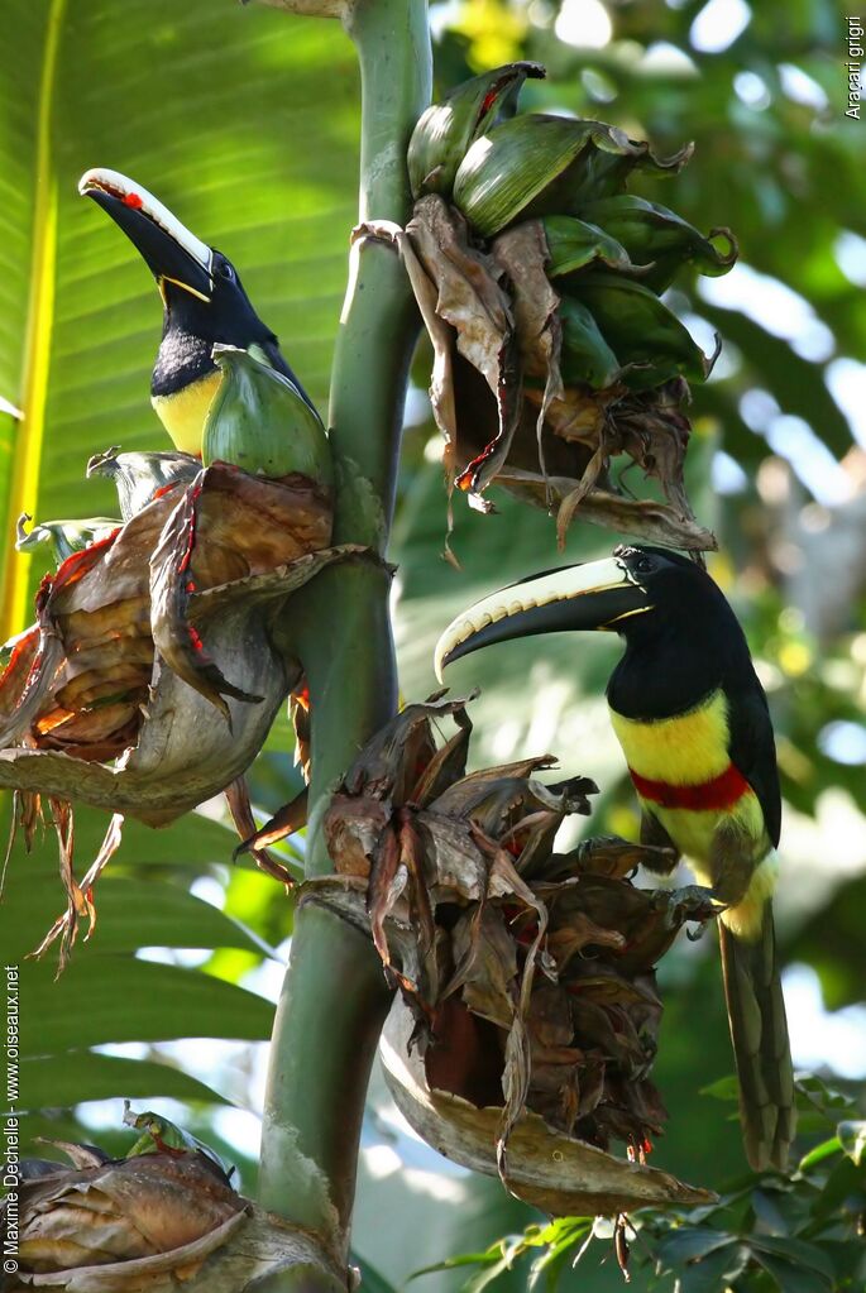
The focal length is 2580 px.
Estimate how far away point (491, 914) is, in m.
1.196
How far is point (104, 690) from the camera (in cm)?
126.4
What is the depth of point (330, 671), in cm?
125.7
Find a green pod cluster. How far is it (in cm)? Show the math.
Location: (575, 224)
Edge pixels: (454, 92), (707, 374)
Apparent span = √((707 − 454)² + (374 − 92)²) = 379 px
Real span ≈ 19.0 cm
Depth = focal length × real span / apparent span = 2580 × 19.0 / 379 = 129.3 cm
